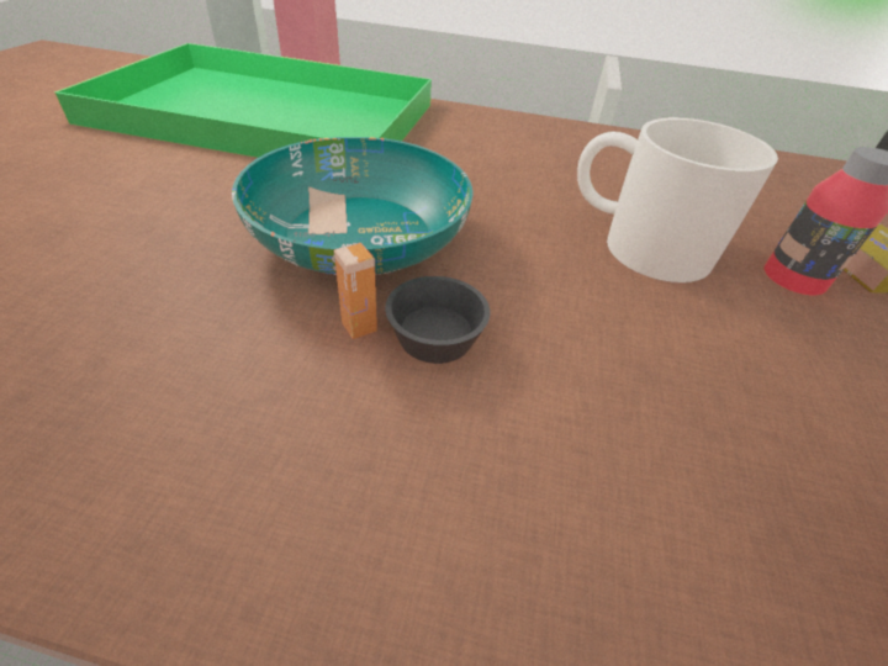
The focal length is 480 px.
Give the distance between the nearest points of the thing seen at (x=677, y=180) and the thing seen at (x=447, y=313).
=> approximately 14.2 centimetres
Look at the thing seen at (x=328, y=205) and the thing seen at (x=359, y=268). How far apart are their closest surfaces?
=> approximately 0.6 centimetres
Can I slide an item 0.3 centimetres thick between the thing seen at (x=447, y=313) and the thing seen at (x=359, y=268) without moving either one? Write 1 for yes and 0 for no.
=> 1
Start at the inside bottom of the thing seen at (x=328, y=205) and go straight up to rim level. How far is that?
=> approximately 4.0 centimetres
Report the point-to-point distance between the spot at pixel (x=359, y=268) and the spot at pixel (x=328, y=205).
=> approximately 16.0 centimetres
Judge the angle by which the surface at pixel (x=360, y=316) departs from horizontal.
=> approximately 90 degrees
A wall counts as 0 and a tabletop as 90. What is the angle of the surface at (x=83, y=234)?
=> approximately 90 degrees
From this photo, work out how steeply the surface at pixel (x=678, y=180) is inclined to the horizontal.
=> approximately 89 degrees
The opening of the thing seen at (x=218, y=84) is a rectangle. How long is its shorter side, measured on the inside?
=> approximately 21.3 centimetres
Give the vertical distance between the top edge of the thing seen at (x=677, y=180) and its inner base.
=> approximately 8.5 centimetres
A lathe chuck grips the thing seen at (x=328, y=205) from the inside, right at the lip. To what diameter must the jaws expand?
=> approximately 16.5 centimetres
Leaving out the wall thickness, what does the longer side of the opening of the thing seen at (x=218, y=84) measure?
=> approximately 33.1 centimetres
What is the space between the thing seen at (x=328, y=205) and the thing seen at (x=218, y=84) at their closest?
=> approximately 2.5 centimetres
